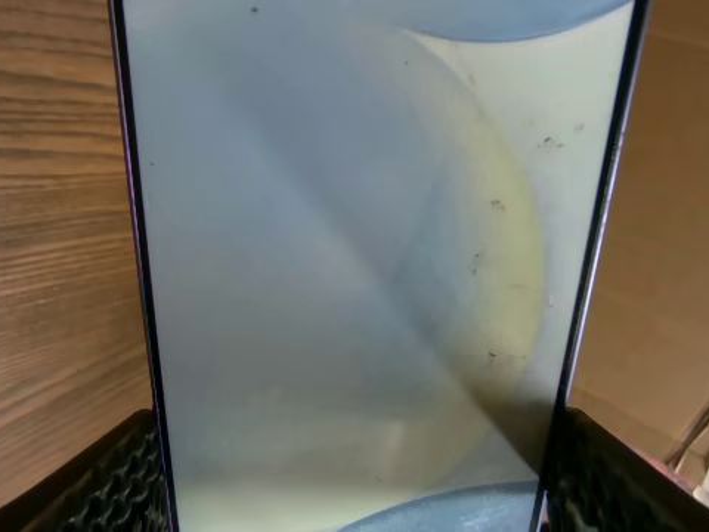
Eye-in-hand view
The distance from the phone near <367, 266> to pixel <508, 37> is 4.0 centimeters.
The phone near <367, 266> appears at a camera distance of 8.0 centimeters.
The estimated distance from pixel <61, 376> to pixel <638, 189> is 80.4 centimeters.
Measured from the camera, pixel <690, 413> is 78.2 centimeters away.
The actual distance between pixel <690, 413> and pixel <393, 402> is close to 90.0 centimeters.
